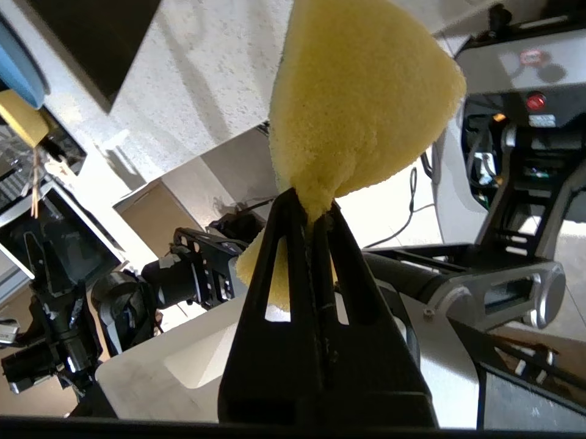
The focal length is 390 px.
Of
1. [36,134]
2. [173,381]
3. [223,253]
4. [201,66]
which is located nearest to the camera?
[201,66]

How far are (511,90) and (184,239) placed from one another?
0.74m

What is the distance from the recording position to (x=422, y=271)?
52.0 centimetres

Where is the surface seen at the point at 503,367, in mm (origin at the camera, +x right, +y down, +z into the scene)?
(162, 115, 310)

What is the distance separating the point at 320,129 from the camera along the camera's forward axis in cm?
11.0

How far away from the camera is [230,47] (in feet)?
0.74

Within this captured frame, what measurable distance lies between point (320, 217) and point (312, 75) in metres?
0.04

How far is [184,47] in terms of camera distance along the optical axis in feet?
0.84

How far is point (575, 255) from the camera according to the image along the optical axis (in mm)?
1370

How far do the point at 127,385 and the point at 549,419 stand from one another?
332 millimetres

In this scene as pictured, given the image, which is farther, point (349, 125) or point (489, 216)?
point (489, 216)

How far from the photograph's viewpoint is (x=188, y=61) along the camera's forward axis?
264 mm

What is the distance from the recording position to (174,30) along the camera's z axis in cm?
24.8

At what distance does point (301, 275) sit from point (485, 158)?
3.428 feet

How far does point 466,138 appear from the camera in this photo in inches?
40.01

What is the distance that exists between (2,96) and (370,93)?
36.37 inches

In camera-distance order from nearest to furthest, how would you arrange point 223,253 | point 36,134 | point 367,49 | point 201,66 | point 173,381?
point 367,49 < point 201,66 < point 173,381 < point 223,253 < point 36,134

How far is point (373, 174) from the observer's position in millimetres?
119

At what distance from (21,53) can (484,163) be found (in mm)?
1009

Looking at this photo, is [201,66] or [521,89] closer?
[201,66]

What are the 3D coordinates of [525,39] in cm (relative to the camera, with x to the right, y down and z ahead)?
(42.9, -33.3, 74.6)

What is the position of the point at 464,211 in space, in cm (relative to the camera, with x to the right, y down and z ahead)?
(49.0, -2.2, 115.3)

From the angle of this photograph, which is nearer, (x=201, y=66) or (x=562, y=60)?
(x=201, y=66)
